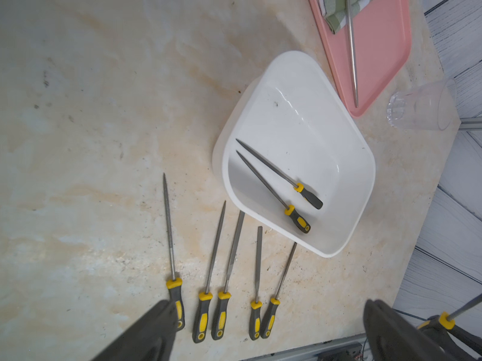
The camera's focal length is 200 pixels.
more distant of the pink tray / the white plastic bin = the pink tray
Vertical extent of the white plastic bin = 6.4 centimetres
